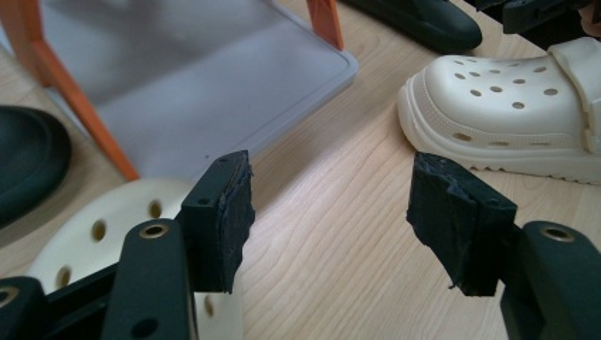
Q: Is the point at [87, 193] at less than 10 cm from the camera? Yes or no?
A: No
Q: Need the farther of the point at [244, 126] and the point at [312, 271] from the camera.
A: point at [244, 126]
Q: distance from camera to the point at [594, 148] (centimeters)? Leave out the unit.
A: 25.8
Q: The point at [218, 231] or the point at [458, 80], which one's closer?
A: point at [218, 231]
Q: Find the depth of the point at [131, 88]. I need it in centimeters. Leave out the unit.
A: 24.7
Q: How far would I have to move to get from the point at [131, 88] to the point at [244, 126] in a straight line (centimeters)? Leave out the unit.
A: 9.6
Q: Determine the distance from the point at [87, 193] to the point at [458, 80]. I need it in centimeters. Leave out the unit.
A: 28.7
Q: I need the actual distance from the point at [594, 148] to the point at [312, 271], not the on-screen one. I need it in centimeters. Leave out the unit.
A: 26.0
